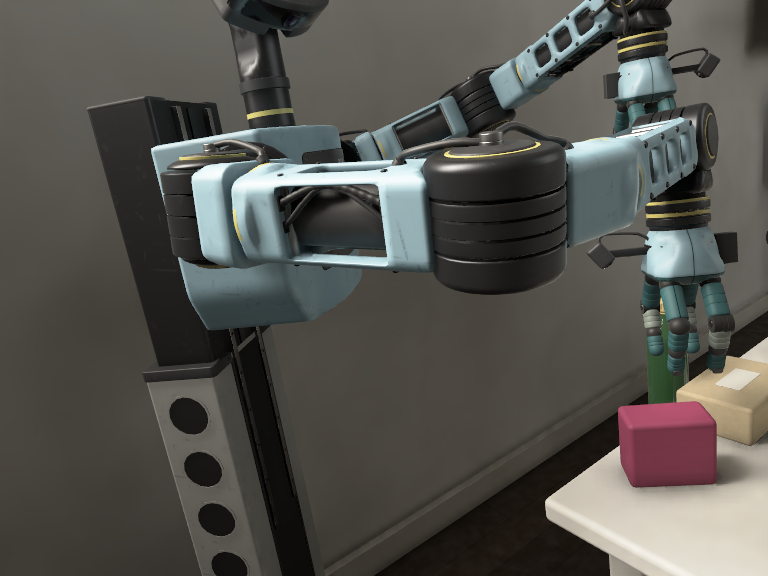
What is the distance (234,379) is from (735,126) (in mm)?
2650

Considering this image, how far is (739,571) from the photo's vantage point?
0.484 metres

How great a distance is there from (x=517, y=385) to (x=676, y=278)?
134.2cm

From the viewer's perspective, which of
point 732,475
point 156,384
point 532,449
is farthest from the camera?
point 532,449

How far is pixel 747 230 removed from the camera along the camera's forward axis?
2688mm

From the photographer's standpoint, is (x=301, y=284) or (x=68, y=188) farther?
(x=68, y=188)

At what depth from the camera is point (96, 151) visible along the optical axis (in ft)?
3.397

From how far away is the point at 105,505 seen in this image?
112.1 cm

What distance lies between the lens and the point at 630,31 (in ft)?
2.263

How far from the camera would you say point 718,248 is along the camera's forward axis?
0.555 metres

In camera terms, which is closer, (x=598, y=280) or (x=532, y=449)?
(x=532, y=449)

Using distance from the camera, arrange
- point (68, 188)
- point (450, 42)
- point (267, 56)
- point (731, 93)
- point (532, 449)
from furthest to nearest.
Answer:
point (731, 93) → point (532, 449) → point (450, 42) → point (68, 188) → point (267, 56)

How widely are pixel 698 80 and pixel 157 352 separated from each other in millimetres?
2410

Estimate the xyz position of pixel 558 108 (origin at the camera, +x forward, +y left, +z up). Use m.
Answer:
(1.777, -0.572, 0.588)

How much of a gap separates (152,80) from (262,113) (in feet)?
1.730

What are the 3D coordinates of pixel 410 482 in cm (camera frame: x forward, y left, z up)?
(160.0, -7.8, -57.4)

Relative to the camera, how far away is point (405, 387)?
1.546 meters

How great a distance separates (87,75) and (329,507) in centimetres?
114.7

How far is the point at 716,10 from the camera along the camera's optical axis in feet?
7.446

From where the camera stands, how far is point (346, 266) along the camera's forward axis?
40.7 centimetres

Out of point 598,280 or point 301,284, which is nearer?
point 301,284

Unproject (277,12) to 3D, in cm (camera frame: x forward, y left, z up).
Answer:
(63.5, 12.5, 32.3)

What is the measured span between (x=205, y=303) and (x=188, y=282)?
0.102 ft
